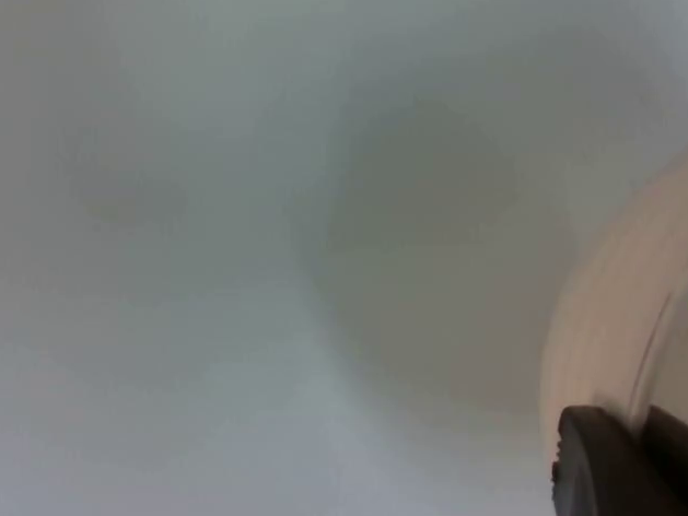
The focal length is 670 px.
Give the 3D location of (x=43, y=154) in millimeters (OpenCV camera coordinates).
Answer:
(-76, -26, 171)

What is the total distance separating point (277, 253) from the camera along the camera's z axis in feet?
0.626

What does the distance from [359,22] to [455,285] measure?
0.082 metres

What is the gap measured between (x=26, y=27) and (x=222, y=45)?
0.047 meters

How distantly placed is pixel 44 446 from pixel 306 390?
0.072 meters

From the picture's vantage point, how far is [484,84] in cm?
20.1

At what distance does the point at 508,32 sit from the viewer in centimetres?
20.1

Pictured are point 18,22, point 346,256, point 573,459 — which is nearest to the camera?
point 573,459

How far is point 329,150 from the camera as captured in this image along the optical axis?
0.191 meters

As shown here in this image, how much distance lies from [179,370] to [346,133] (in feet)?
0.267

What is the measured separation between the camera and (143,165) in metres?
0.178

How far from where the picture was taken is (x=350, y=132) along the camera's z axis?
0.192 metres

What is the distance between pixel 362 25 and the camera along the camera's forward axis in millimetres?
189

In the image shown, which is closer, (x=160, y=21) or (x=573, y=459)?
(x=573, y=459)

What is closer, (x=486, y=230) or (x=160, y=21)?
(x=160, y=21)

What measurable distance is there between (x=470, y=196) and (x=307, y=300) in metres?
0.059

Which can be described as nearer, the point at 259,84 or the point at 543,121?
the point at 259,84

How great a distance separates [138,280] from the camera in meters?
0.182

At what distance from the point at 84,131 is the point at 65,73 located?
0.015 meters

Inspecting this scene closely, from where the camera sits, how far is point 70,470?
183 mm

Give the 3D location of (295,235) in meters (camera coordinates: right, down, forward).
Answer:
(-0.014, -0.006, 0.192)

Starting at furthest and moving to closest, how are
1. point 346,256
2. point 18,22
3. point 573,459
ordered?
point 346,256 → point 18,22 → point 573,459

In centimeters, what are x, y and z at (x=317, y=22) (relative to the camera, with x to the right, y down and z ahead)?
(-0.7, -6.4, 18.6)
